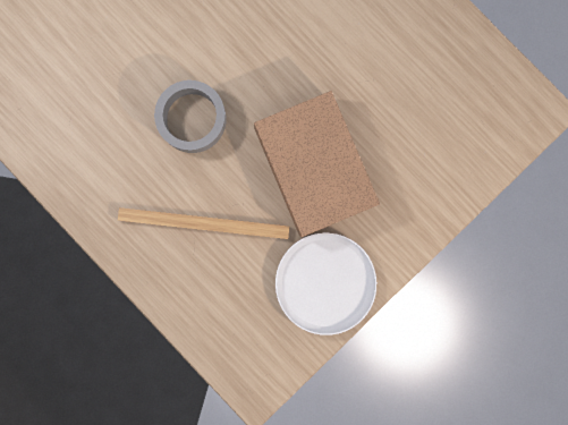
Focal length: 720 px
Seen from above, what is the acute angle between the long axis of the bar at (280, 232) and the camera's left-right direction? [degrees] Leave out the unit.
6
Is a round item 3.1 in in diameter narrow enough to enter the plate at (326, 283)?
Yes
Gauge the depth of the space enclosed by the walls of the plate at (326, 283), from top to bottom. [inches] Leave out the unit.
0.6
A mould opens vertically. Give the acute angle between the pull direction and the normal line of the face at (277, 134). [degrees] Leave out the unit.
0
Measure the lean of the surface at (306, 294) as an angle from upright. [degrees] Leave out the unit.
90
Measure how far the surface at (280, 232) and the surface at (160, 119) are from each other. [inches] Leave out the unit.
9.3
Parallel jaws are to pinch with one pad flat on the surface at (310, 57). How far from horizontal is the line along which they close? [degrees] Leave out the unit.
90
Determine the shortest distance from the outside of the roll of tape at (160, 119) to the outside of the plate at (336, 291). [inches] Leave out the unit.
7.3
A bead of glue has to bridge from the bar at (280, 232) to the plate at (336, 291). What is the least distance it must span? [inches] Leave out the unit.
0.4
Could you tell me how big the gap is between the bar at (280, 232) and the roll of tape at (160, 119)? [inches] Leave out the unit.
3.6
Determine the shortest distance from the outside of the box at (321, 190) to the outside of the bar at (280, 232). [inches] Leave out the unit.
0.3
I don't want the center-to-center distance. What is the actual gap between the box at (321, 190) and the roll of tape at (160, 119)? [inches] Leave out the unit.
1.7
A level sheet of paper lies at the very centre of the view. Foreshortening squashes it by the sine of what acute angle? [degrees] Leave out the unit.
88
